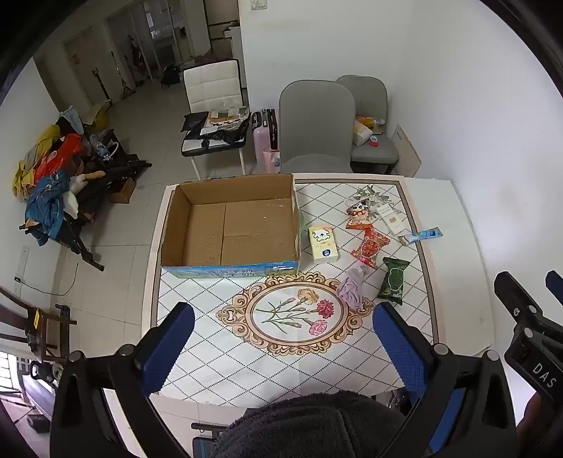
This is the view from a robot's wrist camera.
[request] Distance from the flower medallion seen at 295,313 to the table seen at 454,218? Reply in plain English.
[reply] About 68.8 centimeters, straight-line.
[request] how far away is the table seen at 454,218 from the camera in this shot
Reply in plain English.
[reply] Looks like 63.4 centimeters.
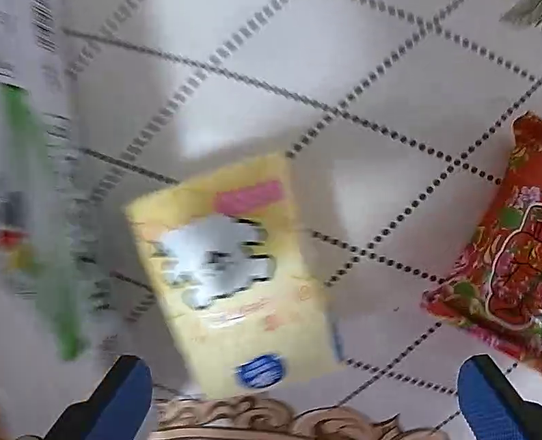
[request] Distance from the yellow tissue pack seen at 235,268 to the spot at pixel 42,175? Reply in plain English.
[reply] About 9.1 centimeters, straight-line.
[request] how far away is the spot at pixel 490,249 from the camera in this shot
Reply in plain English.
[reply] Looks like 16.5 centimeters.
